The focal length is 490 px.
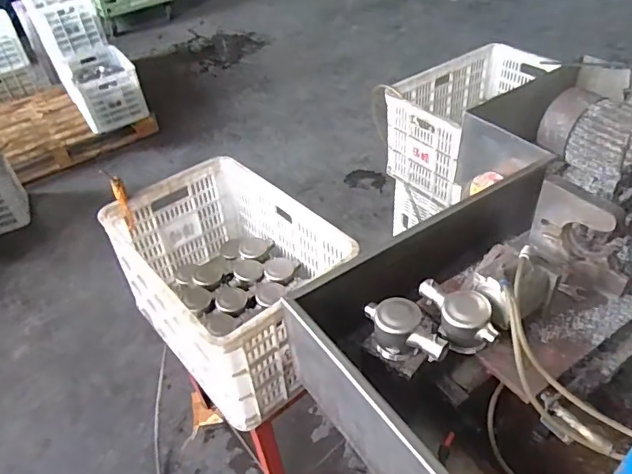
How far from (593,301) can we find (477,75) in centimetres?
118.0

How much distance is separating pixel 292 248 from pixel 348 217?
1.36m

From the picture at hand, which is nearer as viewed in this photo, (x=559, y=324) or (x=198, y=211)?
(x=559, y=324)

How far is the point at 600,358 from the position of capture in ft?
2.64

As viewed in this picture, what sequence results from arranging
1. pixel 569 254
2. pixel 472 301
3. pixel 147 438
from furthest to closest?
pixel 147 438 > pixel 569 254 > pixel 472 301

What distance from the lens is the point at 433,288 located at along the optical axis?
79.5 cm

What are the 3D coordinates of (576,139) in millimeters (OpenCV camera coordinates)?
(544, -204, 1032)

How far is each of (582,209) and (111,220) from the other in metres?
0.97

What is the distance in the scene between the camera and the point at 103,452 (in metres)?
1.64

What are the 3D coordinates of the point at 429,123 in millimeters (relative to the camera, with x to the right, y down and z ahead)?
(332, -334, 1452)

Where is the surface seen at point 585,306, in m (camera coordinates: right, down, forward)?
(0.453, 0.117, 0.830)

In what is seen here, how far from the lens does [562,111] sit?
3.449 ft

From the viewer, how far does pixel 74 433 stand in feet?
5.58

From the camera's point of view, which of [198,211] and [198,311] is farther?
[198,211]

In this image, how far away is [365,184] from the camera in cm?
276.7

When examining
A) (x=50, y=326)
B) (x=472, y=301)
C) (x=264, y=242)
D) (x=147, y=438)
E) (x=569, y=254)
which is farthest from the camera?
(x=50, y=326)

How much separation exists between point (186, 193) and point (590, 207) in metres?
0.92

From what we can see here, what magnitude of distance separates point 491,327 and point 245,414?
1.739 feet

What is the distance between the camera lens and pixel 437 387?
2.710ft

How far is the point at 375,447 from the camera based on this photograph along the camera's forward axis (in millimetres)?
743

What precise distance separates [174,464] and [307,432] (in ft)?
1.44

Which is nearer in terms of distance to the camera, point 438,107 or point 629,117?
point 629,117

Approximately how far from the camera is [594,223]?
0.80 meters
